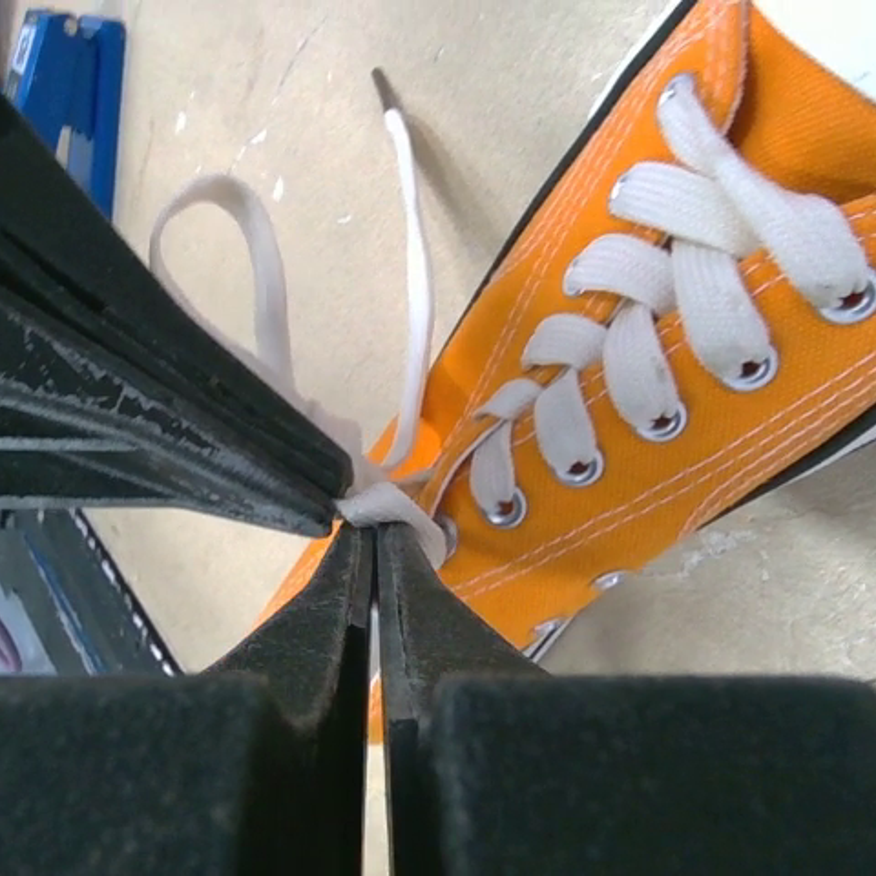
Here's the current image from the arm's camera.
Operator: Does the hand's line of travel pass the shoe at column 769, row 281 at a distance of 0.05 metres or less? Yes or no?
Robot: no
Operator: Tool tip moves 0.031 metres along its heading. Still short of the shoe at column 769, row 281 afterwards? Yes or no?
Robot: no
